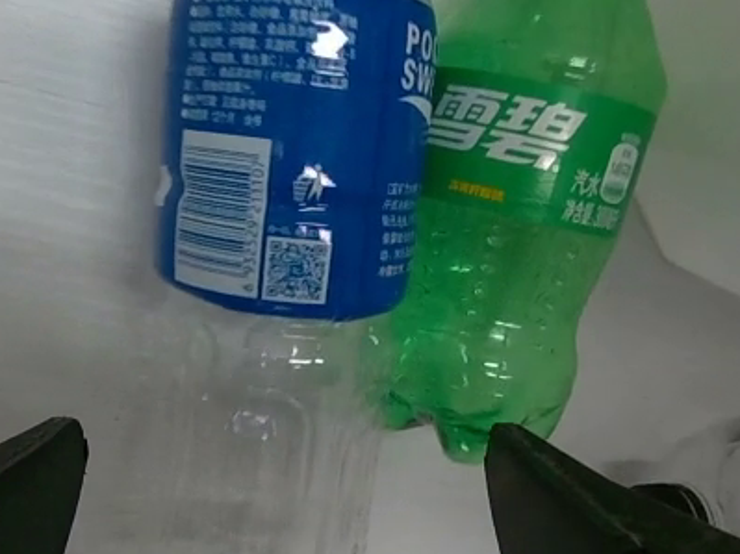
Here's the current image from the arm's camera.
By how much, and which way, is the green bottle at x=525, y=182 off to the side of the gripper in millimeters? Answer: Centering the tool tip on the green bottle at x=525, y=182 calls for a sideways translation of 55 millimeters to the right.
In the approach direction, what's the distance between the fingertips and the green bottle at x=525, y=182 in millimeters? Answer: The approach depth from the fingertips to the green bottle at x=525, y=182 is about 56 millimeters.
Is the gripper going to be short of the blue-labelled bottle at x=284, y=182 even after moving 16 millimeters in the direction it points? Return a boolean. Answer: true
